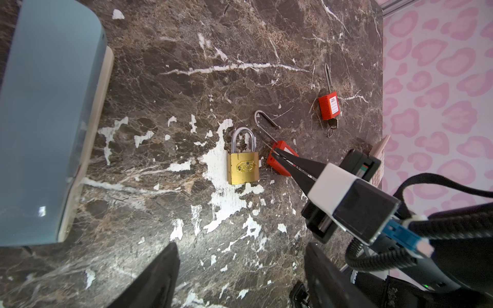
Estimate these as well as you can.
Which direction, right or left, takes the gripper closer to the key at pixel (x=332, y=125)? Right.
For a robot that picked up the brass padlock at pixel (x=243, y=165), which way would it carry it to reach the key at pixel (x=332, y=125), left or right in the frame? Right.
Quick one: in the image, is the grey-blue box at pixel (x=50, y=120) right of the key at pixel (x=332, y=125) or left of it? Left.
